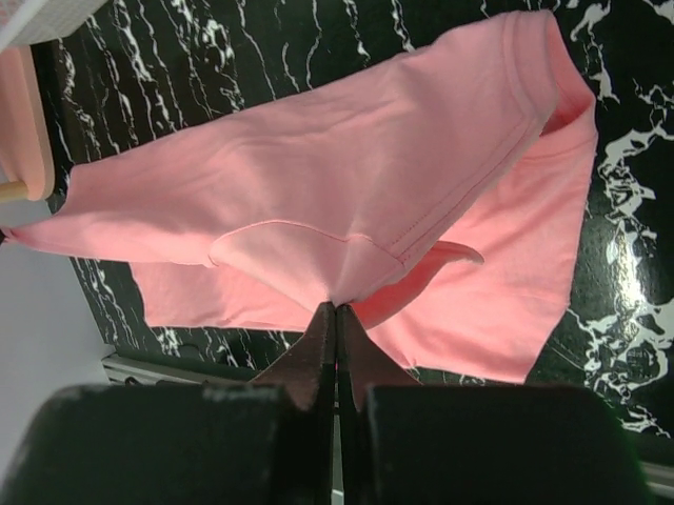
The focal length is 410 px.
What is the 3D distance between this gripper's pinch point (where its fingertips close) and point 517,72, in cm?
18.7

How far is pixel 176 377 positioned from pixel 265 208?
1.609 feet

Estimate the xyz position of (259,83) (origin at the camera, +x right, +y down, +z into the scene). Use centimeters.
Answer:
(-7.6, -16.2, 38.3)

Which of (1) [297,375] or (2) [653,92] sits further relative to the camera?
(2) [653,92]

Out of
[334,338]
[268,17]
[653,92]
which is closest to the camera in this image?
[334,338]

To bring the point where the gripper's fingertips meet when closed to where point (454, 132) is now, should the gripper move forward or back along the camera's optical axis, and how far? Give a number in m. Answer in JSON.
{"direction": "forward", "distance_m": 0.092}

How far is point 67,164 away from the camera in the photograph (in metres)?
0.639

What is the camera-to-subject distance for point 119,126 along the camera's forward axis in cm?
52.9

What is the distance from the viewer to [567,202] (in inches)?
10.65

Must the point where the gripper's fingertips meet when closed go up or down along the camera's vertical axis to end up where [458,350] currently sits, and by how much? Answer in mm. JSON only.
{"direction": "down", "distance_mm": 61}

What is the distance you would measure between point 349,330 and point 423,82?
0.212 meters

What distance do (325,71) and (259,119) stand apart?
0.069 meters

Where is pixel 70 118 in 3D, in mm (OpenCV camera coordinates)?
(-391, -200, 588)

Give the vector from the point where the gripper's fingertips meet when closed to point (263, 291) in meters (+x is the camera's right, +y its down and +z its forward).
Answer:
(-0.088, 0.021, 0.328)

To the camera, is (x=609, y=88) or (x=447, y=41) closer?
(x=609, y=88)

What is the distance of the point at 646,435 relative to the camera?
0.297m

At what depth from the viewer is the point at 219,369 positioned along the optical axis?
592 millimetres

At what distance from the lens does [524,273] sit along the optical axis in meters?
0.299

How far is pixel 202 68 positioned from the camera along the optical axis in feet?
1.364

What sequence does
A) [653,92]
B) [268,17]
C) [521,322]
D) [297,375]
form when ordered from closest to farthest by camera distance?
[297,375] → [653,92] → [521,322] → [268,17]

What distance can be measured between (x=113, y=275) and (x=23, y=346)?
23.7cm

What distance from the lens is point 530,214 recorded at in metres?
0.285

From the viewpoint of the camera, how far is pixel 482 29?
0.820 ft

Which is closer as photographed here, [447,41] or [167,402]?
[167,402]

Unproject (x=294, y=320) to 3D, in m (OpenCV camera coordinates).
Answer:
(-0.053, 0.071, 0.464)

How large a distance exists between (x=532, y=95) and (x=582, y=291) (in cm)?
14.3

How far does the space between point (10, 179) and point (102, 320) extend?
290mm
